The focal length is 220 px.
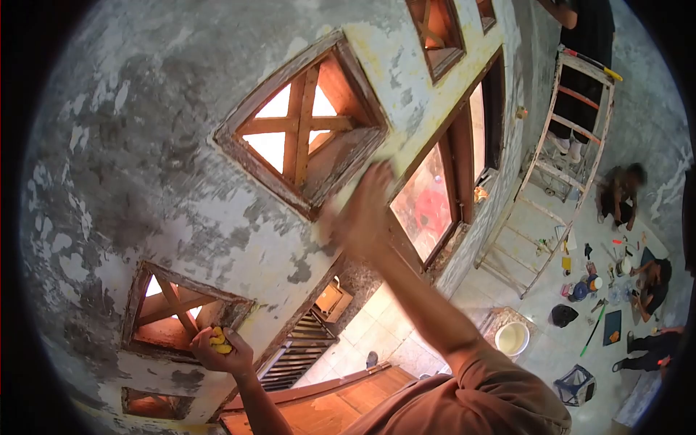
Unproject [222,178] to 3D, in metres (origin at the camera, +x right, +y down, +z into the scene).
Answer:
(-0.151, -0.045, 0.207)

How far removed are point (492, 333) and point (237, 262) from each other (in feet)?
5.060

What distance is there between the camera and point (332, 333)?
2575 millimetres

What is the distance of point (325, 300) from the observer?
2.514m

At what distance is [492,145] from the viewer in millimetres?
1109

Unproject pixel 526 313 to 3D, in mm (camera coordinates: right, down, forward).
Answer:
(1778, 1011, 1740)

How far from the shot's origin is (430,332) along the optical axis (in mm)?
325

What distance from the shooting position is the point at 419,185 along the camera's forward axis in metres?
2.563

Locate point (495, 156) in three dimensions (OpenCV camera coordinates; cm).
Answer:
(82.8, -38.3, 115.3)

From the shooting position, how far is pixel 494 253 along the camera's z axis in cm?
215.0

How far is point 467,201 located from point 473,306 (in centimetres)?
139.4

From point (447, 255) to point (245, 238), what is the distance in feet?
3.615

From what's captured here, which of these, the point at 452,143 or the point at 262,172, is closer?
the point at 262,172

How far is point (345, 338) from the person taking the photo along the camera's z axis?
8.154 ft

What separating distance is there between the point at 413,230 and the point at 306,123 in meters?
0.614

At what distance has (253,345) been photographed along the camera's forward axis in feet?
1.165

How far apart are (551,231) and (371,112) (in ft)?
9.108

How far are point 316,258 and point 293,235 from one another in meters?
0.077

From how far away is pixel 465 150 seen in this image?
2.256 ft
